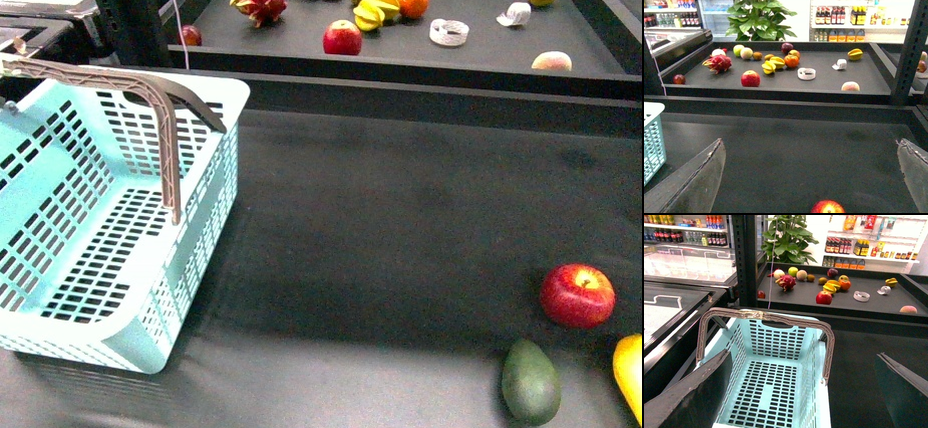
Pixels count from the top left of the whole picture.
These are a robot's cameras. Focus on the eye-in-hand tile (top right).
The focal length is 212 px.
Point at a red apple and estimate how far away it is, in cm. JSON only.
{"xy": [827, 211], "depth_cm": 44.4}
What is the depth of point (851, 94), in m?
0.86
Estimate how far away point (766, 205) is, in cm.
52.4
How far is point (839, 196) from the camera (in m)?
0.54
